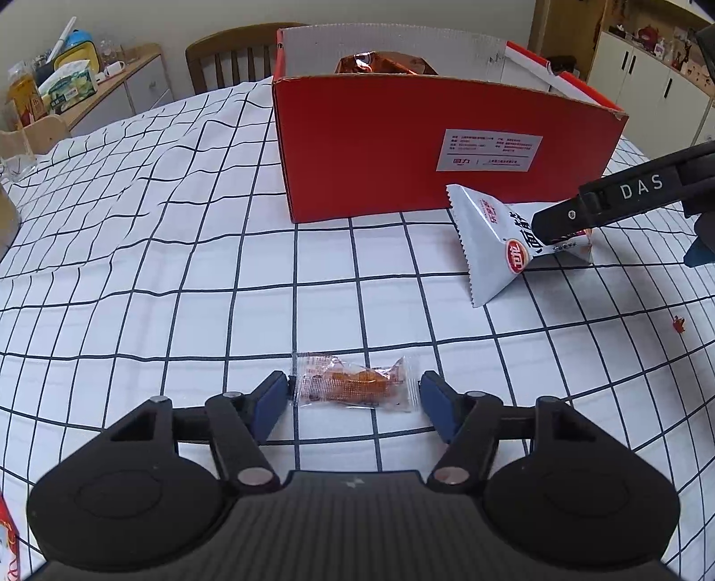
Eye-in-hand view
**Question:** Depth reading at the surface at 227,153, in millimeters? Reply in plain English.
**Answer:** It's about 295mm away.

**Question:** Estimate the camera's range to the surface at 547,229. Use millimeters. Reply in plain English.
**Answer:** The depth is 172mm.

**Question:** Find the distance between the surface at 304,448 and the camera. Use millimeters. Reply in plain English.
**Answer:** Approximately 147mm.

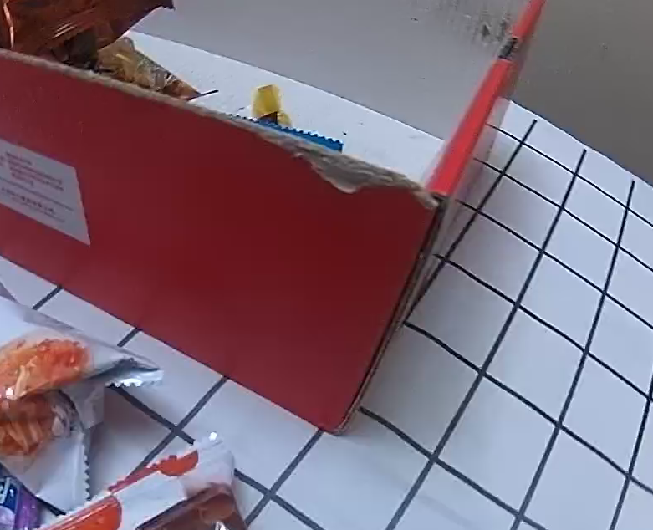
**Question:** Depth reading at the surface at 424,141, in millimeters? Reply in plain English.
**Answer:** It's about 344mm away.

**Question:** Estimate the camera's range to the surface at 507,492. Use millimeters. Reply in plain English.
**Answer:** The depth is 207mm.

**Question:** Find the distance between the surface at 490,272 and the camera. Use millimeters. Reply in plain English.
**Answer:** Approximately 284mm.

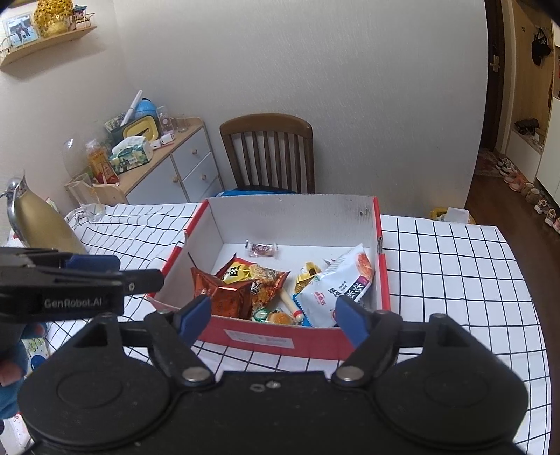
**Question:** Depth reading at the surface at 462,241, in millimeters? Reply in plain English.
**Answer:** It's about 398mm away.

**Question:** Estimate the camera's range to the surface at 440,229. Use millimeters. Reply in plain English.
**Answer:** The depth is 431mm.

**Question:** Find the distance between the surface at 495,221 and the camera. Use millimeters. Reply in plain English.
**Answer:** Approximately 1361mm.

